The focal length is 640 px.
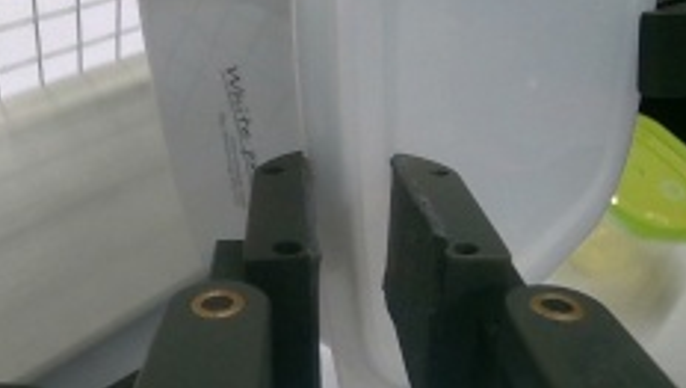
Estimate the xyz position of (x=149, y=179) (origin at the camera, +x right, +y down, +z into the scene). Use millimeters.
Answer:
(-103, -8, 337)

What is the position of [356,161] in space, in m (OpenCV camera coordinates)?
(0.002, -0.006, 0.112)

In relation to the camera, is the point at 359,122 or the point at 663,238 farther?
the point at 663,238

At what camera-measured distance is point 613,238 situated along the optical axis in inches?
17.16

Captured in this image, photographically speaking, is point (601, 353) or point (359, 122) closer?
point (601, 353)

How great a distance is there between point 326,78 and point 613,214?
1.004 feet

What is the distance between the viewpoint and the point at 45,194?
313 mm

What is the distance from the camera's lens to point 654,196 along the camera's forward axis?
38.2 cm

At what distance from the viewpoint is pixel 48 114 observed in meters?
0.35

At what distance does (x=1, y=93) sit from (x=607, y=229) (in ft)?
1.28

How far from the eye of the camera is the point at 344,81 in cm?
10.8

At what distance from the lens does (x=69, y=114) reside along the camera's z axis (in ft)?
1.15

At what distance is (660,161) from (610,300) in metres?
0.09

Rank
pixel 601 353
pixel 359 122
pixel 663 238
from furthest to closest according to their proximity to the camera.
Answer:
pixel 663 238 > pixel 359 122 > pixel 601 353

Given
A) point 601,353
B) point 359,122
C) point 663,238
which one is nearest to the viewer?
point 601,353

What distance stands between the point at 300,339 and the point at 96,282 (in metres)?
0.23

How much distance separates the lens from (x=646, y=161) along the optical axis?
405 mm

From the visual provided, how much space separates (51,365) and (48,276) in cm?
4.3

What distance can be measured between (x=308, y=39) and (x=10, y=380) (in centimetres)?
21.5

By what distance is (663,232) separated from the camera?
1.203 feet

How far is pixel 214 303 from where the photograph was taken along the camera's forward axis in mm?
73

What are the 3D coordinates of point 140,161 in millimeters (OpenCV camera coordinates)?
(-110, -17, 343)
